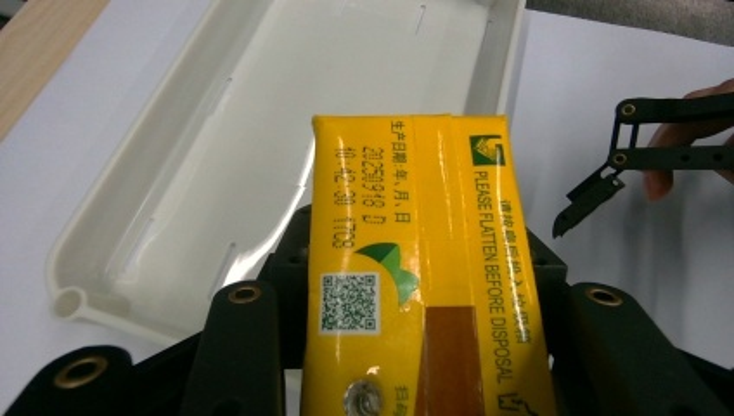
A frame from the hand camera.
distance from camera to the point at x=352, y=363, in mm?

approximately 65 mm

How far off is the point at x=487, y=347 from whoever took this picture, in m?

approximately 0.065 m

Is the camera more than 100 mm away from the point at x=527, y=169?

yes

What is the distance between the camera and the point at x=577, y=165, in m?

approximately 0.255 m

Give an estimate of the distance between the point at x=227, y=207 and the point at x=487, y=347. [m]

approximately 0.207 m

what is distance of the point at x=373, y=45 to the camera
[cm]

approximately 28.9 cm

